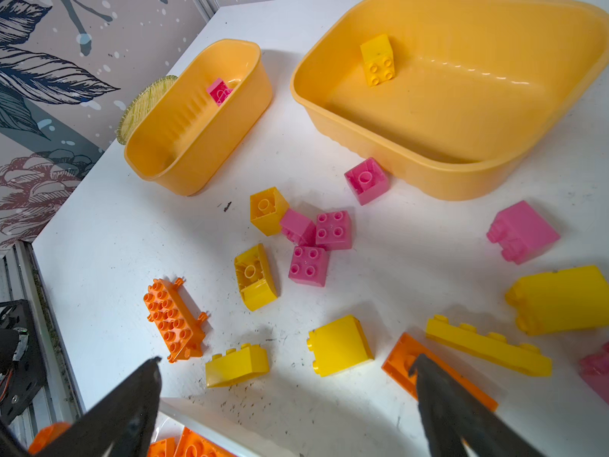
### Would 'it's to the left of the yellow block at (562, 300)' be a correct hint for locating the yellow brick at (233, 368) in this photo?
yes

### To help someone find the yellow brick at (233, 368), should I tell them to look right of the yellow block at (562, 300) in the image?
no

